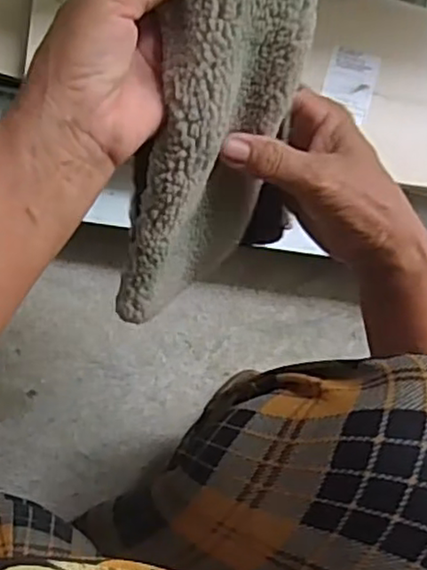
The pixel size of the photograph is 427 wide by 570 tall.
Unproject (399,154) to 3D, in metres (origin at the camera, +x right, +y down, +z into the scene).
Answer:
(0.143, -0.101, 0.552)

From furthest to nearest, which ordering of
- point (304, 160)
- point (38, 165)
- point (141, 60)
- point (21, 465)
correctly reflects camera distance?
point (21, 465) → point (304, 160) → point (141, 60) → point (38, 165)

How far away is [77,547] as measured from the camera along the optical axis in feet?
1.139

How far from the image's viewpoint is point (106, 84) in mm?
288

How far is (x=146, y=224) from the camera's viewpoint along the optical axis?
0.345 metres

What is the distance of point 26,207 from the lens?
287mm

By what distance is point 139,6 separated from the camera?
0.297 m

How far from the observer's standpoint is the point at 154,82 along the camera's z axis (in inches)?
12.64

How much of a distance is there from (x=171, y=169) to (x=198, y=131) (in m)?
0.022

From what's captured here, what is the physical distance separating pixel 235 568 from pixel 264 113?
0.222 metres

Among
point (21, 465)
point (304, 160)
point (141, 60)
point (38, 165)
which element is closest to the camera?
point (38, 165)

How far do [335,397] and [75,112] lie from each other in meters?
0.165

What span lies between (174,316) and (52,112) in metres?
0.364

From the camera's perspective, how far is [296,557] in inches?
10.53

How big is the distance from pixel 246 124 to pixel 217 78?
0.158 ft

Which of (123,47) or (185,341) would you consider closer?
(123,47)

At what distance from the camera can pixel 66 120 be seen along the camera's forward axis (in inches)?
11.18

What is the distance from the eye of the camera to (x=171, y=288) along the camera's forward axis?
1.333 feet

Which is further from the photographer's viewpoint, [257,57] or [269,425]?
[257,57]

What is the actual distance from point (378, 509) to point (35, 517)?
204 millimetres

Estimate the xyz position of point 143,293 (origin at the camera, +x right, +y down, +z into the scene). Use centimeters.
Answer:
(-4.2, 0.6, 37.9)

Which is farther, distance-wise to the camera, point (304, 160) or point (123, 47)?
point (304, 160)

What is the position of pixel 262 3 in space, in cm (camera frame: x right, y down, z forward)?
(2.0, -12.6, 31.0)
